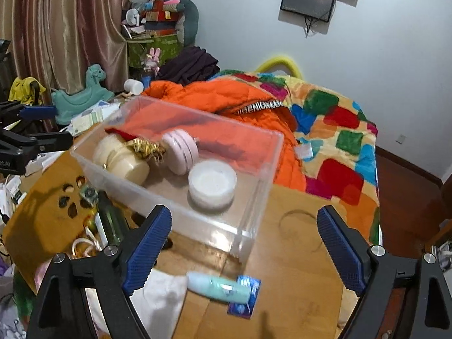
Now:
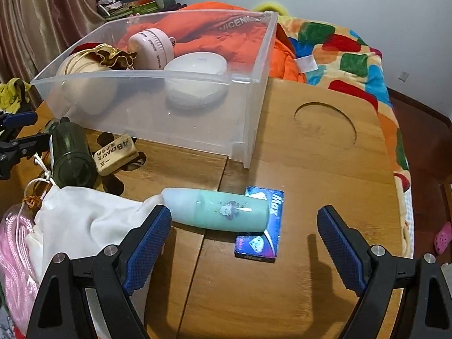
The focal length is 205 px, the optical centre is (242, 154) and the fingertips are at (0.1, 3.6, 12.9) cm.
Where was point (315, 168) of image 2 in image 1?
[285, 265]
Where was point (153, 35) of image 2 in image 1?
[182, 140]
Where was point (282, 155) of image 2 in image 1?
[265, 253]
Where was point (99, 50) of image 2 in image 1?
[136, 146]
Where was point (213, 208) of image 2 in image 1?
[218, 288]
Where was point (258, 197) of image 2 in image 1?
[245, 284]
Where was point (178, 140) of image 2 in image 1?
[197, 238]
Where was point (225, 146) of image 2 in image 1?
[228, 245]
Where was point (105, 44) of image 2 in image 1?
[140, 139]
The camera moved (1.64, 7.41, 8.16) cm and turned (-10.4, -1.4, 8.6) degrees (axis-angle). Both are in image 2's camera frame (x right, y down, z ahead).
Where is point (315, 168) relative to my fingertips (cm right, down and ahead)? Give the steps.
Match in image 1: (285, 265)
Lens distortion: too large to triangulate
Estimated depth ≈ 16.2 cm
Right of the camera ≈ 6.1 cm
Down from the camera ≈ 1.2 cm
From the fingertips = (right, down, depth) − fingertips = (6.1, 1.2, 16.2) − (0.1, 3.6, 12.9) = (6.0, -2.4, 3.3) cm
Between the fingers? no
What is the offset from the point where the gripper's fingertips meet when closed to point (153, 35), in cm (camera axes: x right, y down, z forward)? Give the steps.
Match in image 1: (182, 140)
Lens distortion: too large to triangulate
Estimated depth ≈ 17.4 cm
Right of the camera ≈ -9.4 cm
Down from the camera ≈ -12.5 cm
From the fingertips = (right, down, depth) − fingertips = (-9.4, -12.5, 17.4) − (0.1, 3.6, 12.9) = (-9.5, -16.1, 4.5) cm
Between the fingers? no
